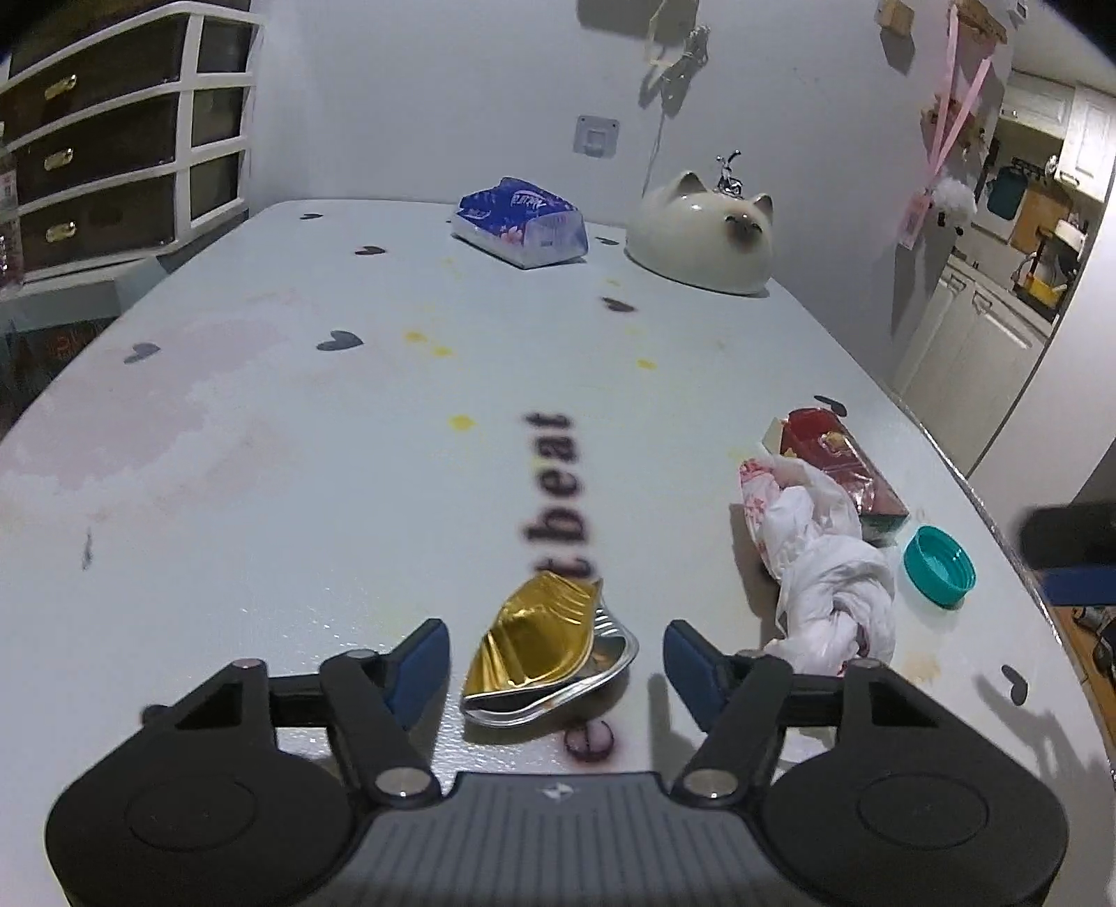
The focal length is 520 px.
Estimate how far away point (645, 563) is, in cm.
21.6
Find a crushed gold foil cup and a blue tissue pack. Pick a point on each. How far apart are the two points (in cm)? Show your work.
Crushed gold foil cup: pixel (536, 644), depth ≈ 15.1 cm
Blue tissue pack: pixel (517, 222), depth ≈ 42.3 cm
Gap in the image plane ≈ 30.5 cm
Depth gap = 42.3 - 15.1 = 27.2 cm
Distance = √(gap in the image plane² + depth gap²) = √(30.5² + 27.2²) = 40.9 cm
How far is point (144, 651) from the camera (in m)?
0.14
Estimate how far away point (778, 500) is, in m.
0.20
